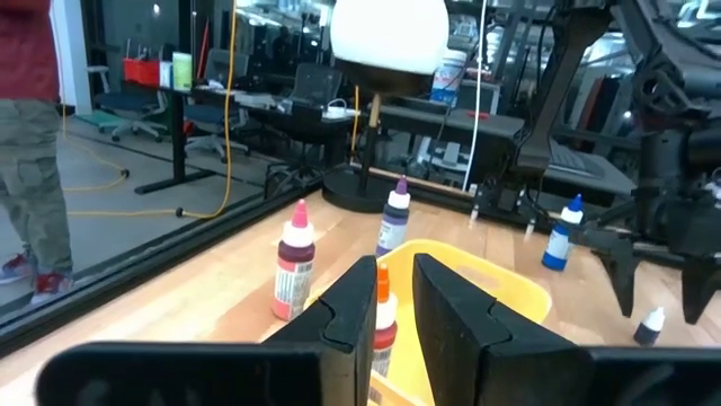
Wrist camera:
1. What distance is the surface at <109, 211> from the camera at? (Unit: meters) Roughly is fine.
2.39 m
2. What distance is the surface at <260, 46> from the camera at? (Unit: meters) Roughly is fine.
3.80 m
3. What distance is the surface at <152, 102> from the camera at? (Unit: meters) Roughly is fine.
3.57 m
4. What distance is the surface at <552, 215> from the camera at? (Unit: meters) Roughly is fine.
0.72 m
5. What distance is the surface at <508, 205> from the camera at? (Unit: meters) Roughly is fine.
0.72 m
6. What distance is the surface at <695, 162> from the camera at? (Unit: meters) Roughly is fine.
0.36 m
